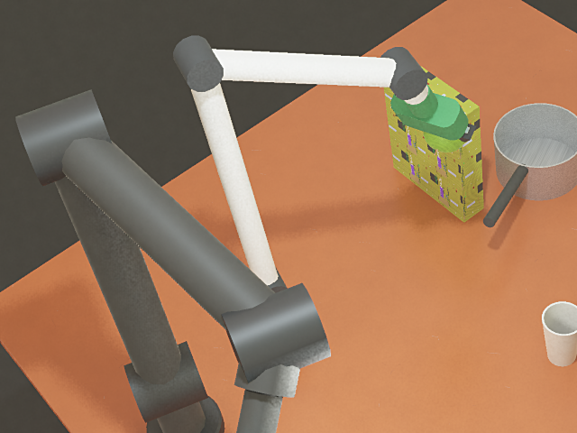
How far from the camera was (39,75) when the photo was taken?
4.044 meters

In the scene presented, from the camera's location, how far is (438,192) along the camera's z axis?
227.3 cm

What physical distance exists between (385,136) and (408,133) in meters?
0.203

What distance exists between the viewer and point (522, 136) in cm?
235.8

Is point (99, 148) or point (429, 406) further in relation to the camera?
point (429, 406)

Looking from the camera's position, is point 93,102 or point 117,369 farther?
point 117,369

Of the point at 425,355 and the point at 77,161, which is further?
the point at 425,355

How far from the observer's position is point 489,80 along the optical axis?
98.29 inches

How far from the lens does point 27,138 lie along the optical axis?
5.140ft

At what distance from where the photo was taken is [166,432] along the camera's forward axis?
1987 millimetres

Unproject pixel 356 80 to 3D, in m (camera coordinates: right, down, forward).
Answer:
(0.099, -0.197, 1.727)

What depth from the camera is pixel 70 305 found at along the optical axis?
2.272 m

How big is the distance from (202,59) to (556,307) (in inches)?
29.83

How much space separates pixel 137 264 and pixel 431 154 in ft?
2.293

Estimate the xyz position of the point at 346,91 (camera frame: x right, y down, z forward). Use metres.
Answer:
(0.124, -0.267, 2.542)

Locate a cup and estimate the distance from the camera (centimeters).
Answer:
(561,333), 202.7 centimeters

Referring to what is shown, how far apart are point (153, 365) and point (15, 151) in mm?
2122

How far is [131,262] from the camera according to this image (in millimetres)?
1730
